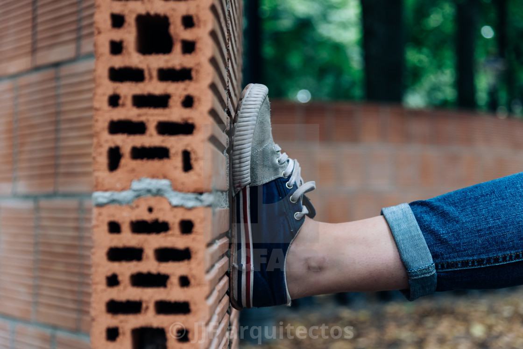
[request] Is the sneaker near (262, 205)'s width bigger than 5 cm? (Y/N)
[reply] Y.
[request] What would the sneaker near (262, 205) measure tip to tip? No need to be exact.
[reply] ~26 cm.
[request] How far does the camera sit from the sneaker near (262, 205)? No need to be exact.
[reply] ~68 cm.
